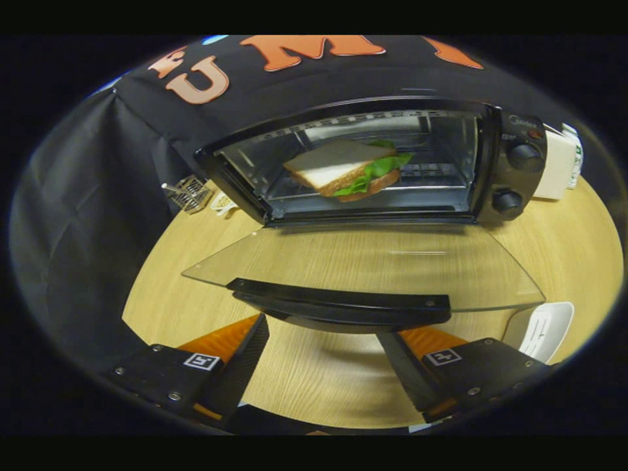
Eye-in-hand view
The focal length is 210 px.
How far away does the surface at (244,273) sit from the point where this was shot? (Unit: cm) about 32.2 centimetres
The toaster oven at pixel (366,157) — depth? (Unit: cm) about 23.1 centimetres
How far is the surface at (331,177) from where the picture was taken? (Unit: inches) about 8.7 inches
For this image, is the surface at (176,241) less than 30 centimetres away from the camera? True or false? false
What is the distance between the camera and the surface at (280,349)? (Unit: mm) about 219 millimetres
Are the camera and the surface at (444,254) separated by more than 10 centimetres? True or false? true
